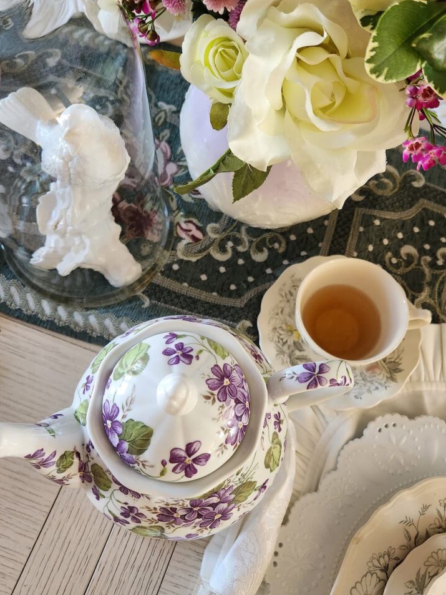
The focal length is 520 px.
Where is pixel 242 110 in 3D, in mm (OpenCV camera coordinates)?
(12, -117, 326)

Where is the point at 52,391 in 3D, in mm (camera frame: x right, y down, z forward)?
(-189, 104, 583)

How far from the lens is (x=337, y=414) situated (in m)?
0.58

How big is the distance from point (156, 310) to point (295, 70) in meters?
0.37

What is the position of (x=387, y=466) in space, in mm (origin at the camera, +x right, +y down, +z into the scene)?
(175, 179, 556)

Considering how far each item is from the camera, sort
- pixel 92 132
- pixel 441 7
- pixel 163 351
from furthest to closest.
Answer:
pixel 92 132 > pixel 163 351 > pixel 441 7

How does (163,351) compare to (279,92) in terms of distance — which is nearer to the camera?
(279,92)

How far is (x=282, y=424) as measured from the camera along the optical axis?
0.43 meters

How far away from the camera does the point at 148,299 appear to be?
2.07 feet

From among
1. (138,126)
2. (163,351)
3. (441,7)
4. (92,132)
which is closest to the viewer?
(441,7)

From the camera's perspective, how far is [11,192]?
56 centimetres

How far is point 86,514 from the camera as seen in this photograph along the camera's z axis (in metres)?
0.54

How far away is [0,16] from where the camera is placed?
1.52ft

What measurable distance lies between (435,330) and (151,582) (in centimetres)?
42

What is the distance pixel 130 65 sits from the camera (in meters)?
0.53

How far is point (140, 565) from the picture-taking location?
20.7 inches

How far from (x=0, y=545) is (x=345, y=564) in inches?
13.2

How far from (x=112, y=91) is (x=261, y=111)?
26cm

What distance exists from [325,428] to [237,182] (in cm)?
31

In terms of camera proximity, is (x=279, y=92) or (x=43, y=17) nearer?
(x=279, y=92)

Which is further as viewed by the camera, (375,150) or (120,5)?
(120,5)

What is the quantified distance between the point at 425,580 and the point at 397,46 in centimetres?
45

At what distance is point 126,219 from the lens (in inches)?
24.6
